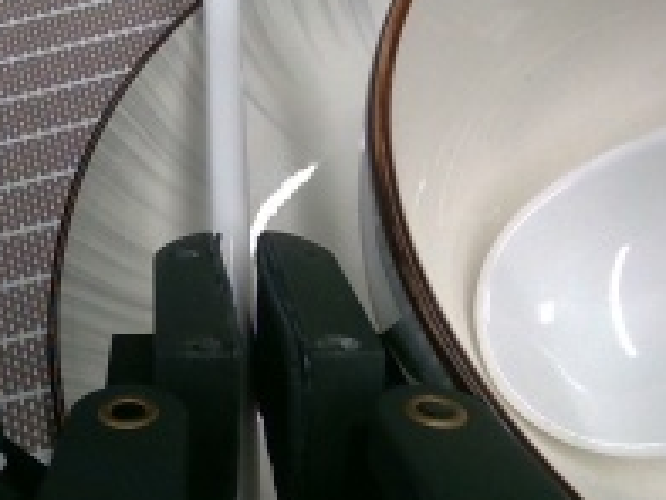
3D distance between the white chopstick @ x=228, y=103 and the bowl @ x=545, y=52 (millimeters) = 49
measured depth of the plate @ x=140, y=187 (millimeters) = 135
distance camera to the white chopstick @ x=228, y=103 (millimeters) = 122
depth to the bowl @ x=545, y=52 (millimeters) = 122
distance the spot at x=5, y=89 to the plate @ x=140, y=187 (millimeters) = 65
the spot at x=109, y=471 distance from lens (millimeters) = 60
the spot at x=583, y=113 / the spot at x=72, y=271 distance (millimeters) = 88
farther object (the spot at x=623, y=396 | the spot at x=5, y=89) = spot at x=5, y=89
